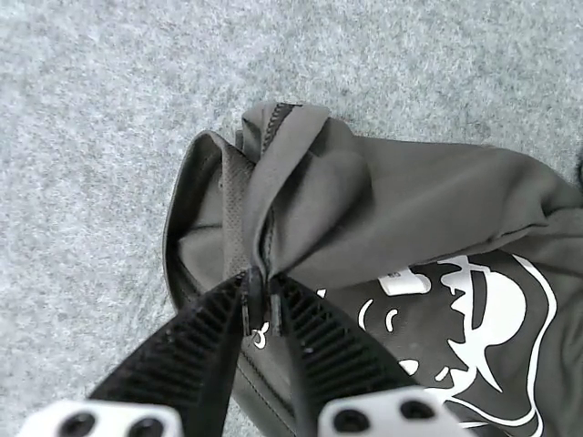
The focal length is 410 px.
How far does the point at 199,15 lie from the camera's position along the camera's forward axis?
0.673 feet

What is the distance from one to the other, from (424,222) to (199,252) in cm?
10.0

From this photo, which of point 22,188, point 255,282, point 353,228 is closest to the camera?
point 255,282

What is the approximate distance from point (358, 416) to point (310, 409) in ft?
0.033

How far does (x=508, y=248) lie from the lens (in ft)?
0.684

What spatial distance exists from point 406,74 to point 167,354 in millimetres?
185

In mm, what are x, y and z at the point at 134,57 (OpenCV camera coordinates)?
(-72, -77, 204)

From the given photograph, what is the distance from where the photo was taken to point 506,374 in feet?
0.678

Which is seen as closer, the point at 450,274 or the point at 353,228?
the point at 353,228

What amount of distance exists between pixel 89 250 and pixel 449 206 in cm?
17.2

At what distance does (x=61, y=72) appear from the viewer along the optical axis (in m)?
0.202

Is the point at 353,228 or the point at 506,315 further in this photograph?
the point at 506,315

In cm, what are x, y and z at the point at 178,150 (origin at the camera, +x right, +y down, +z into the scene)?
(-5.2, -3.2, 20.8)

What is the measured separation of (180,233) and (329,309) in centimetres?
11.3

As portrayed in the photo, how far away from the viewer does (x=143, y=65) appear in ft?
0.671

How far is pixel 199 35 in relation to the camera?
20.5cm

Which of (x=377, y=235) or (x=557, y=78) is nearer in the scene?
(x=377, y=235)

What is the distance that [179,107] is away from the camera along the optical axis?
0.207 meters

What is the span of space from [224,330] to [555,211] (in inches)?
7.28

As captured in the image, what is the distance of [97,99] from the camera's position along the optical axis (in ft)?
0.669

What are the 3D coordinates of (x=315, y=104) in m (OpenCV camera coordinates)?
(0.017, -0.057, 0.212)

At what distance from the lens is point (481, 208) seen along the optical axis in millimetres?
185

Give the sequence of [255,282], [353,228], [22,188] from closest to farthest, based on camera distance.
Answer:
1. [255,282]
2. [353,228]
3. [22,188]
